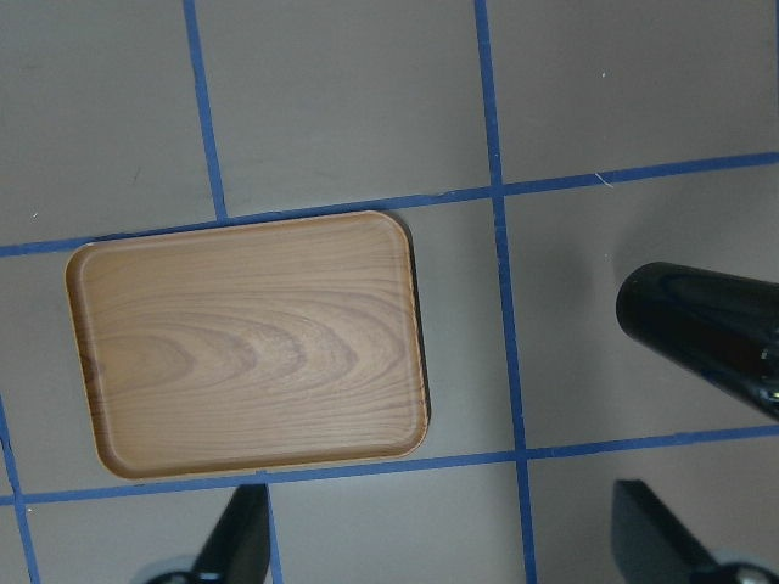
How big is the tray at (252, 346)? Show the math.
True span ≈ 31.4 cm
Edge pixels: (81, 367), (418, 329)
Apparent span = √((418 − 81)² + (367 − 329)²) = 339 px
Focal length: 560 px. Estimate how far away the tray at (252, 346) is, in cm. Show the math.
Distance = focal length × true span / apparent span = 560 × 31.4 / 339 = 51.9 cm
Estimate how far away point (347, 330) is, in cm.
51.0
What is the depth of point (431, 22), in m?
0.474
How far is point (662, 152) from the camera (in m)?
0.479
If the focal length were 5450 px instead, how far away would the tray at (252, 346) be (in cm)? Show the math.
Distance = focal length × true span / apparent span = 5450 × 31.4 / 339 = 504.8 cm
